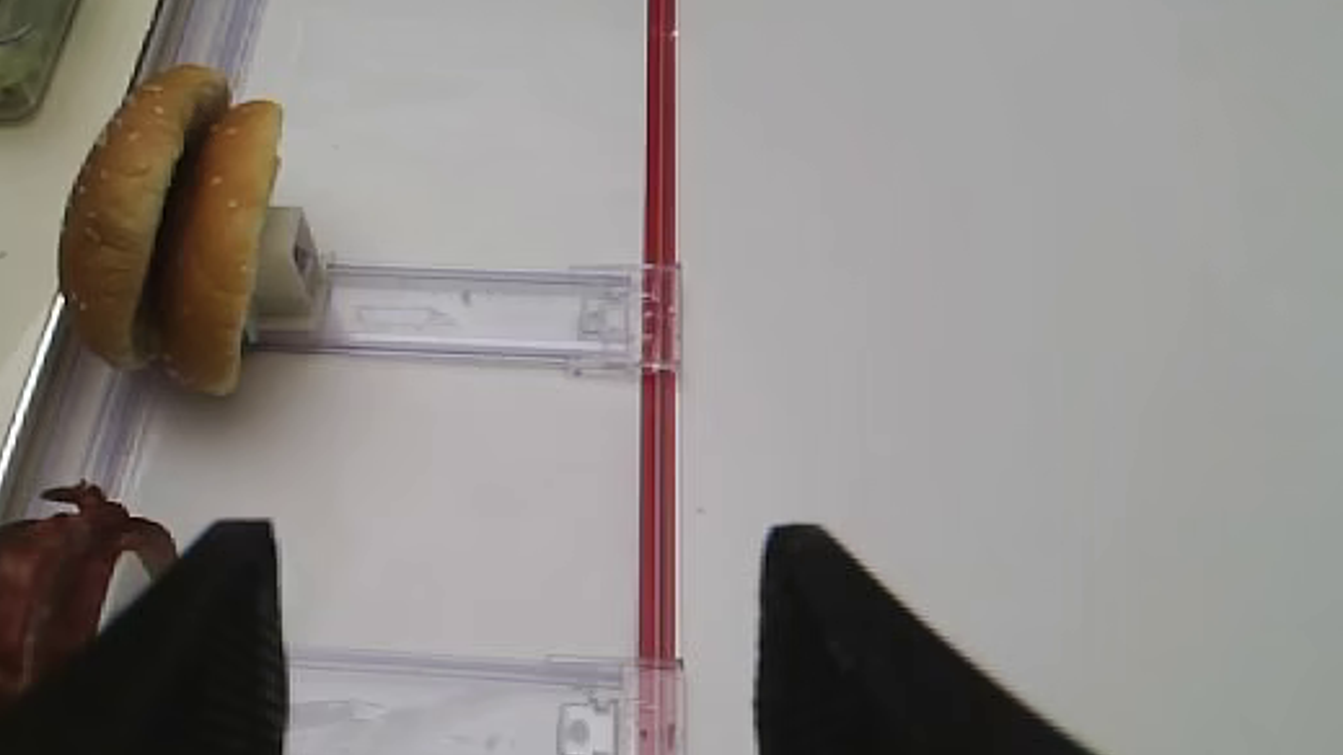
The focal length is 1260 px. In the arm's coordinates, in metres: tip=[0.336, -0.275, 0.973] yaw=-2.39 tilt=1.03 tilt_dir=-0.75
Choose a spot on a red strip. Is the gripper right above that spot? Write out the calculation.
Red strip: at (658, 210)
Going straight down, the gripper lands: below the picture
Gap right in the picture ≈ 0.027 m
Gap up in the picture ≈ 0.231 m
Picture right, in the arm's axes = (cos(yaw), sin(yaw)) = (cos(-2.39), sin(-2.39)) = (-0.731, -0.683)
Picture up, in the arm's axes = (-sin(yaw), cos(yaw)) = (0.683, -0.731)
Move = gap right × picture right + gap up × picture up = 0.027 × (-0.731, -0.683) + 0.231 × (0.683, -0.731) = (0.138, -0.187) m
Goal = tip + move = (0.336, -0.275) + (0.138, -0.187) = (0.474, -0.462) m
Distance to move = √(0.138² + (-0.187)²) = 0.232 m
Lined up (within 0.02 m)? 0.232 ≥ 0.02, so no
